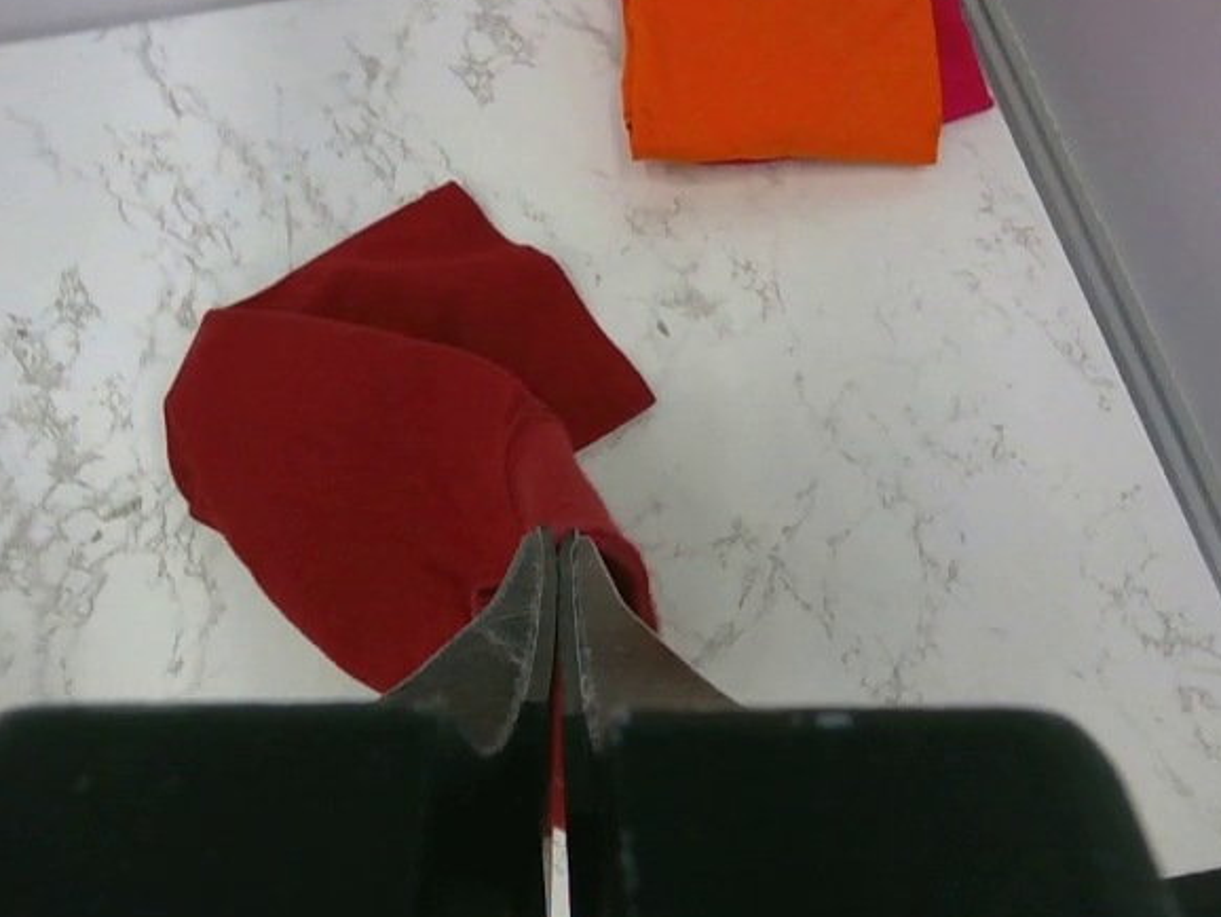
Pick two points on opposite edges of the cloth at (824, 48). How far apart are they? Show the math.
Real size ~ 20.4 cm
Endpoints: (626, 48), (936, 48)
Apparent size = 936 - 626 = 310 px
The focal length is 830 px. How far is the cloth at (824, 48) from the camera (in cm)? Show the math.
Depth = focal length * real size / apparent size = 830 * 20.4 / 310 = 54.6 cm
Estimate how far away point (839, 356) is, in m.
0.525
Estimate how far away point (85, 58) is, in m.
0.633
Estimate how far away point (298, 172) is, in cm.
58.8
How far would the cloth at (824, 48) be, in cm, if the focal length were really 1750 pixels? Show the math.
Depth = focal length * real size / apparent size = 1750 * 20.4 / 310 = 115.2 cm
